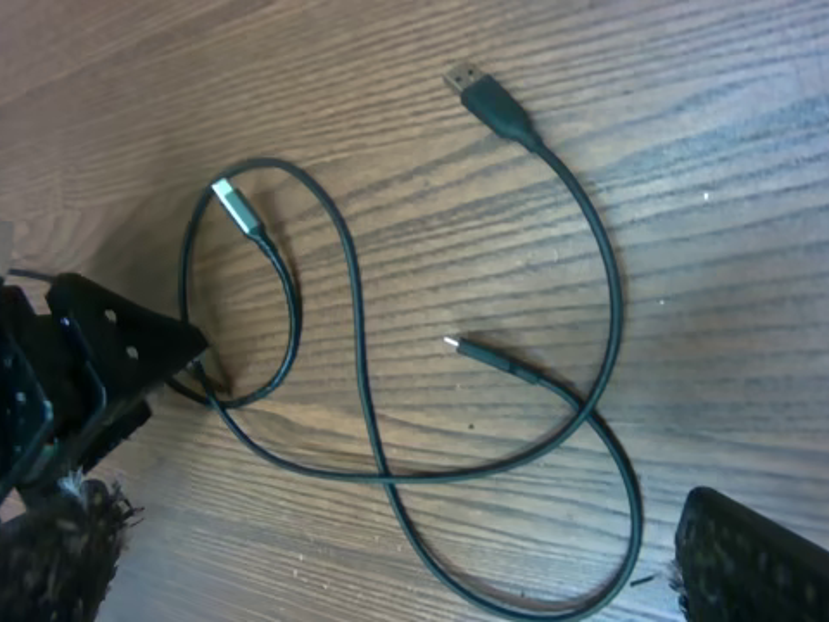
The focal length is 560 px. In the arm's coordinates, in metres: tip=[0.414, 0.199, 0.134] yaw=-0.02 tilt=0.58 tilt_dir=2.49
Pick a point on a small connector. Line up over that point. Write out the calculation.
Small connector: pixel (230, 197)
Going straight down, the gripper lands at: (579, 365)
Offset right in the image ≈ -0.178 m
Offset up in the image ≈ 0.072 m
Image right, in the arm's axes = (cos(yaw), sin(yaw)) = (cos(-0.02), sin(-0.02)) = (1.000, -0.020)
Image up, in the arm's axes = (-sin(yaw), cos(yaw)) = (0.020, 1.000)
Move = offset right × image right + offset up × image up = -0.178 × (1.000, -0.020) + 0.072 × (0.020, 1.000) = (-0.177, 0.076) m
New position = tip + move = (0.414, 0.199) + (-0.177, 0.076) = (0.237, 0.275) m
Length of the move = √((-0.177)² + 0.076²) = 0.193 m
Lined up before the move (within 0.02 m)? 0.193 ≥ 0.02, so no
